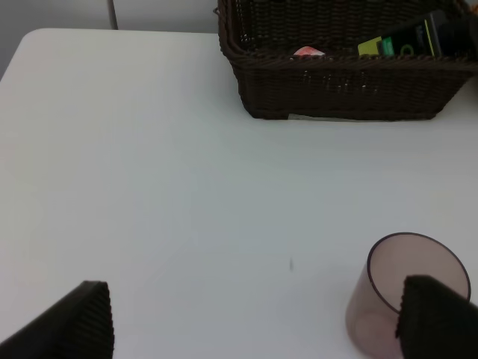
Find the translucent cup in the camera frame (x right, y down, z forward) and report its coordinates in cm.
(11.5, 5.5, 33.7)
